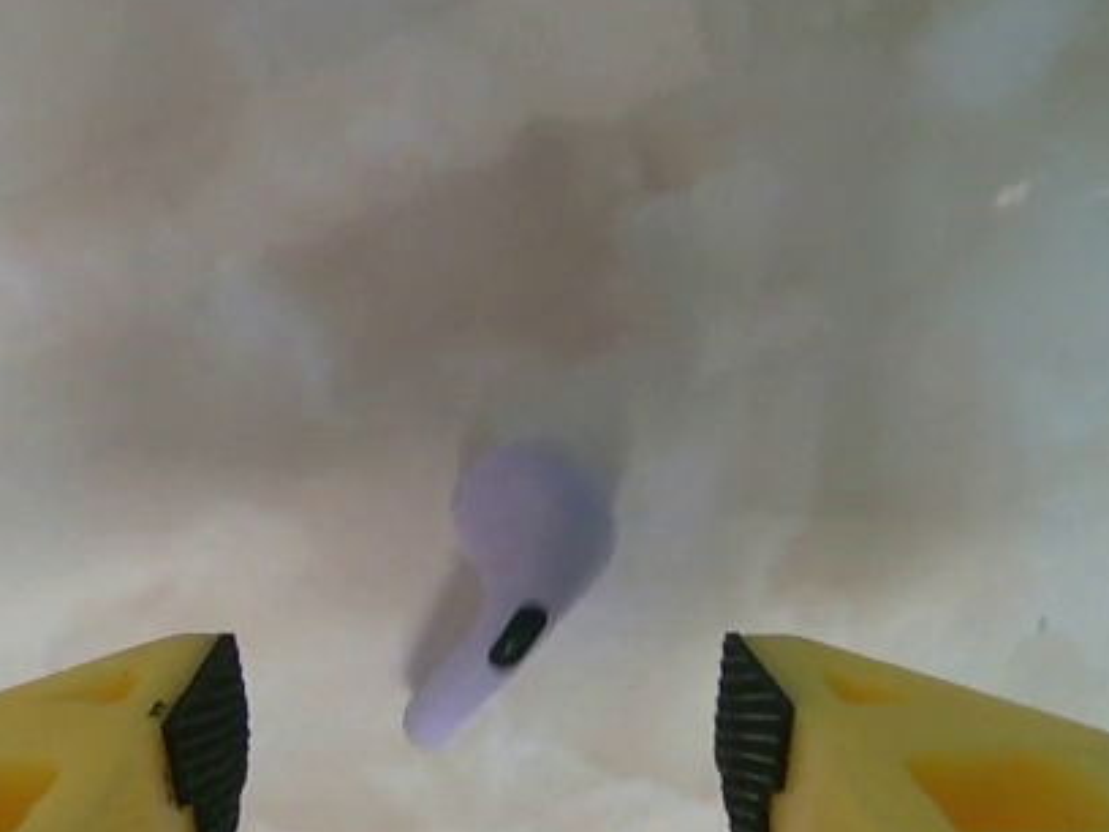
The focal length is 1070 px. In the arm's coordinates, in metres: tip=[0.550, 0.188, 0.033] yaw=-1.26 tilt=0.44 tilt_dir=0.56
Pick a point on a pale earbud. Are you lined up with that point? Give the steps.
Pale earbud: at (534, 517)
Where the gripper would land: (502, 612)
Offset right in the picture ≈ 0.003 m
Offset up in the picture ≈ 0.010 m
Picture right, in the arm's axes = (cos(yaw), sin(yaw)) = (cos(-1.26), sin(-1.26)) = (0.306, -0.952)
Picture up, in the arm's axes = (-sin(yaw), cos(yaw)) = (0.952, 0.306)
Move = offset right × picture right + offset up × picture up = 0.003 × (0.306, -0.952) + 0.010 × (0.952, 0.306) = (0.010, 0.000) m
New position = tip + move = (0.550, 0.188) + (0.010, 0.000) = (0.560, 0.188) m
Length of the move = √(0.010² + 0.000²) = 0.010 m
Lined up (within 0.02 m)? 0.010 < 0.02, so yes
